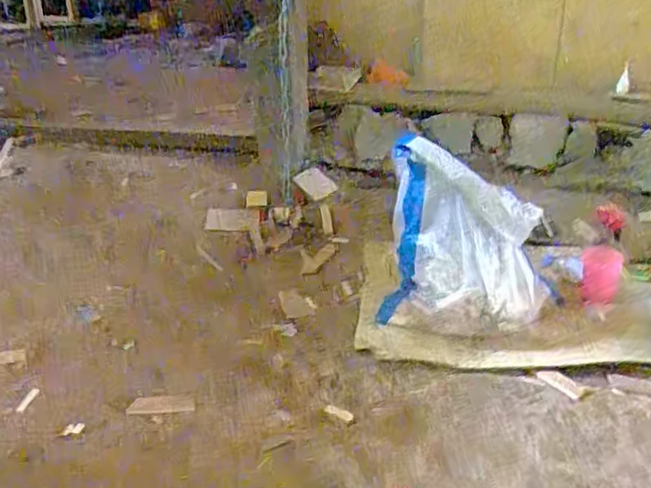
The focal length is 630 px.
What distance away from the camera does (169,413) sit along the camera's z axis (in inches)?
43.39

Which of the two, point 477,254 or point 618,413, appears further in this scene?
point 477,254

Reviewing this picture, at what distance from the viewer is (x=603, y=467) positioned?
0.90 m

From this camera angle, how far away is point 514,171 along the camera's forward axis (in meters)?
1.76

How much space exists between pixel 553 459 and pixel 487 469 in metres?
0.10

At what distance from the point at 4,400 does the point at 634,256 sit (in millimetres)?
1383

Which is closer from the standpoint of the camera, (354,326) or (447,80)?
(354,326)

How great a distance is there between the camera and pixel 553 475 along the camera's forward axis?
88.6 cm

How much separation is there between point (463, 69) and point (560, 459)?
1152 millimetres

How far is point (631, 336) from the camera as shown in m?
1.15

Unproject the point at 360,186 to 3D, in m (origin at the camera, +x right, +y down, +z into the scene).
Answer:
(0.103, -0.168, 1.818)

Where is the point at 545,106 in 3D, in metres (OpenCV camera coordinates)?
(0.639, -0.398, 1.814)

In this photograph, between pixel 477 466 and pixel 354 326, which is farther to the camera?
pixel 354 326

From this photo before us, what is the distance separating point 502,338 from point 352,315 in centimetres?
29.1

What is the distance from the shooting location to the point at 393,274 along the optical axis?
4.569ft

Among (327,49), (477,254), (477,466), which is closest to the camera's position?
(477,466)

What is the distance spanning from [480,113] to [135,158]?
1.02 m

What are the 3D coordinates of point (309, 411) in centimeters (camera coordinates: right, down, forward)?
(-2.7, 28.6, 106.9)

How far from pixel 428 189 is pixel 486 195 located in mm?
104

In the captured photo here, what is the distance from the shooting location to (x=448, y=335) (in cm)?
114.4

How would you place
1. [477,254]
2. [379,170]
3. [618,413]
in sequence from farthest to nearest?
[379,170] → [477,254] → [618,413]

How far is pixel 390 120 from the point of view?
5.945ft

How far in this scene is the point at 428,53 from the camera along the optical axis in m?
1.71
